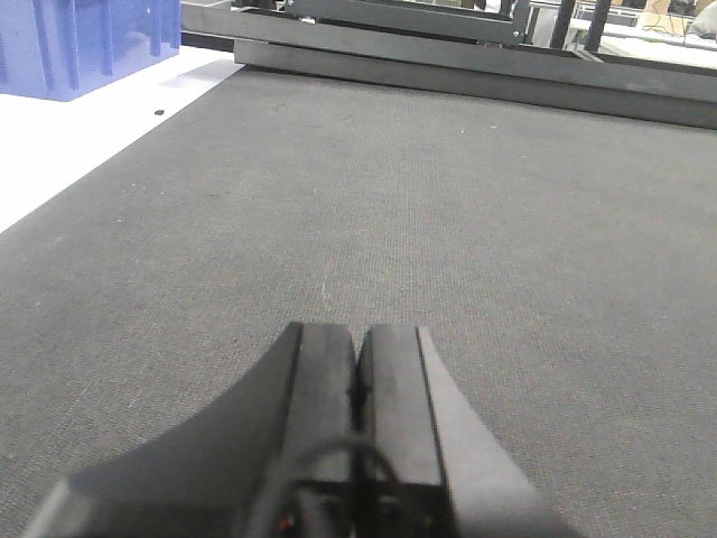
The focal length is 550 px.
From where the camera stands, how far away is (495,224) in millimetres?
510

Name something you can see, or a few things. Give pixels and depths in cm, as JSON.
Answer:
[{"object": "blue bin", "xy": [84, 46], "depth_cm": 73.5}]

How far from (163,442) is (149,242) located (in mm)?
366

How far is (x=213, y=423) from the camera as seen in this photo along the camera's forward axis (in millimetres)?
78

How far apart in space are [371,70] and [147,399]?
958 mm

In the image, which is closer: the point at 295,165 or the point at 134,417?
the point at 134,417

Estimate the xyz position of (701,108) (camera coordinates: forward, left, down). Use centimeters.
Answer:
(108.1, -69.0, -26.4)

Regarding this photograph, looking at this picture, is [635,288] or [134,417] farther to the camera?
[635,288]

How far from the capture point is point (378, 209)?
0.520 metres

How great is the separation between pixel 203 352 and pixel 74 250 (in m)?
0.157

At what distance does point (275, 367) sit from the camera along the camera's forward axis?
0.314ft

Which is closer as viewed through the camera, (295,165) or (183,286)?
(183,286)

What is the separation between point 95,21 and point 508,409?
751 millimetres

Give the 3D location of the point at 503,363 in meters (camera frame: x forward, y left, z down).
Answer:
(0.331, -0.094, 0.071)

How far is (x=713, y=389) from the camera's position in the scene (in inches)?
12.54

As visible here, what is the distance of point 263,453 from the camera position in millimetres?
69

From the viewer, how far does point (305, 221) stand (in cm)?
47.5

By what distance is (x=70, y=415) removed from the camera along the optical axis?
26.1 centimetres
